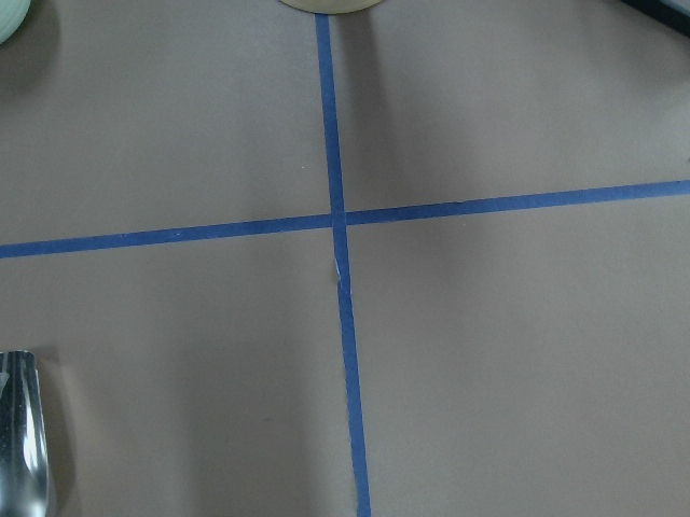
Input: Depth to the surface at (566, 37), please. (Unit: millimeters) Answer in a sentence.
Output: In this image, the depth of the surface at (566, 37) is roughly 369 millimeters.
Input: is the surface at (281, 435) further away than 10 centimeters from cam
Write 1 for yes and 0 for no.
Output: 1
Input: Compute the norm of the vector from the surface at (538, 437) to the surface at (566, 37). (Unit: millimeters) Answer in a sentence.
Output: The actual distance between the surface at (538, 437) and the surface at (566, 37) is close to 292 millimeters.
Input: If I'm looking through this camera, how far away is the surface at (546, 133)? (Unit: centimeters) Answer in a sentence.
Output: The camera sees the surface at (546, 133) at a depth of 36 centimeters.
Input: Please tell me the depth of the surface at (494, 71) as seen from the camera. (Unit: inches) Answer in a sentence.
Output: The surface at (494, 71) lies at roughly 15 inches from the camera.
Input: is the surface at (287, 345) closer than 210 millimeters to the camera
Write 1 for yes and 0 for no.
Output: 0
